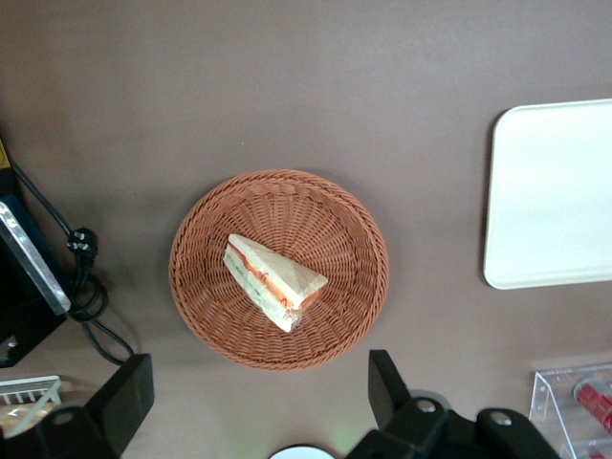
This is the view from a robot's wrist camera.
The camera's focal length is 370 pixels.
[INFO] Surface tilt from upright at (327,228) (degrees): 83 deg
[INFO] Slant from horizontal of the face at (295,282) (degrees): 86 deg
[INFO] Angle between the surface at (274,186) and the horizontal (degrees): 60 deg
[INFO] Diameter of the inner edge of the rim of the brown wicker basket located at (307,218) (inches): 10.7 inches
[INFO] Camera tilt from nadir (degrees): 17 deg
